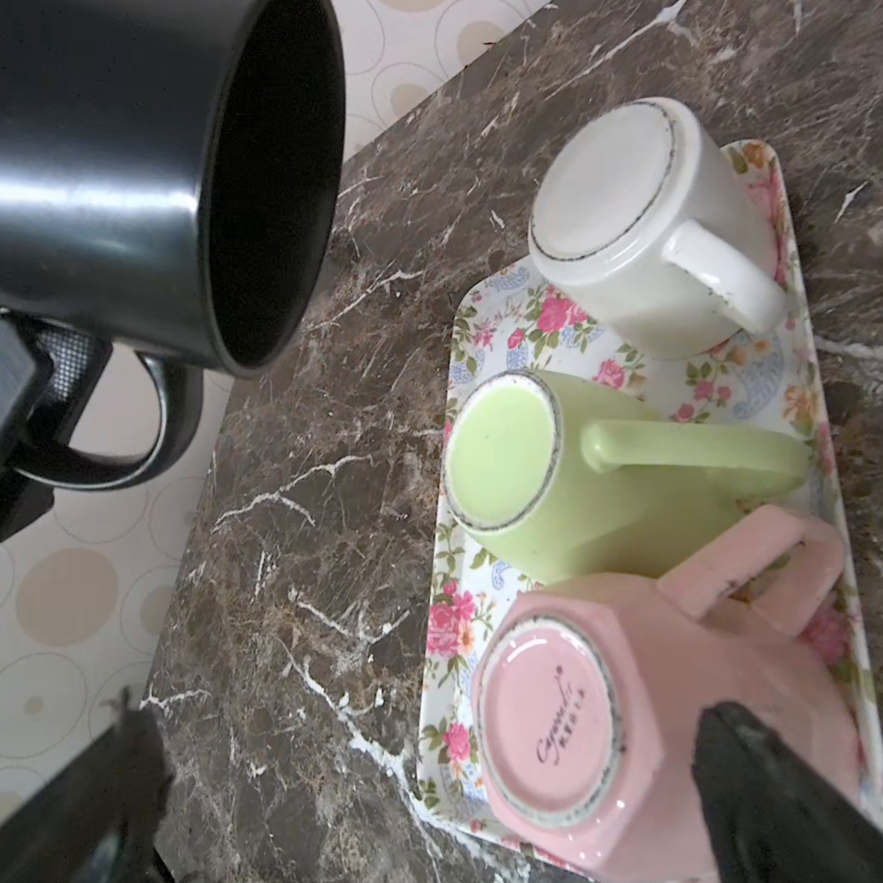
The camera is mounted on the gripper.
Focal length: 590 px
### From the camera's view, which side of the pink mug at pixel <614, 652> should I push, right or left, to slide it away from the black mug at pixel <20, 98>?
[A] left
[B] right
A

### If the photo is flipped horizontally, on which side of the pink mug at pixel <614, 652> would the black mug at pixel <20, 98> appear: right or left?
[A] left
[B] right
B

